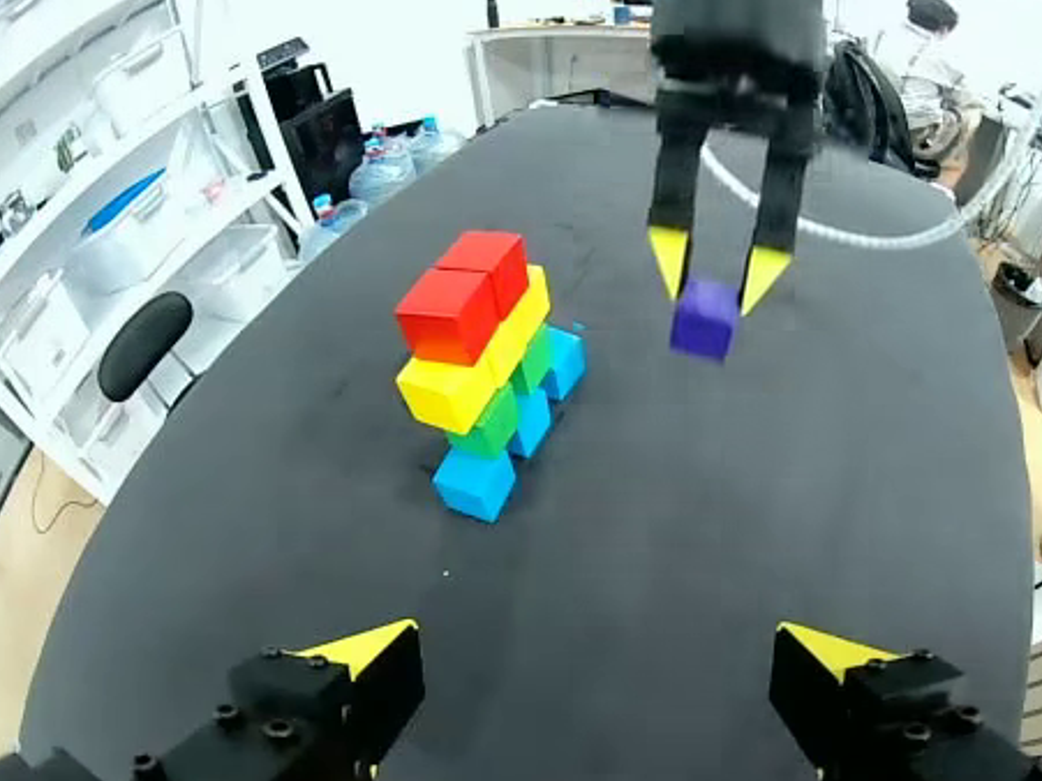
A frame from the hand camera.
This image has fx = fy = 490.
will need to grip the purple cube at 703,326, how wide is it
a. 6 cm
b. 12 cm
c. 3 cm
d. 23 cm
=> c.
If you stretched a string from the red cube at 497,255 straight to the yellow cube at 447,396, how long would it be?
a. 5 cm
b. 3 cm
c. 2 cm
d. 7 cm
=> d.
